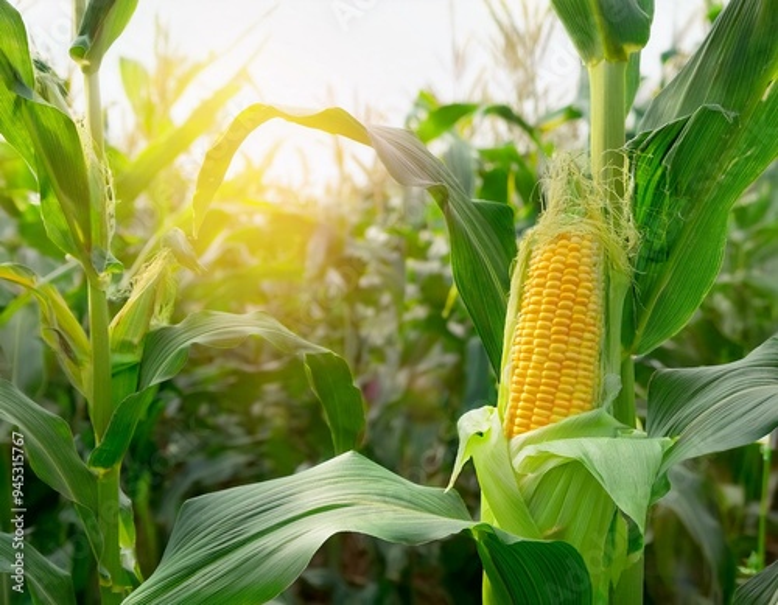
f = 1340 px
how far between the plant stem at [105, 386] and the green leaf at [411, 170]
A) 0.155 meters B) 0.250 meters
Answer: B)
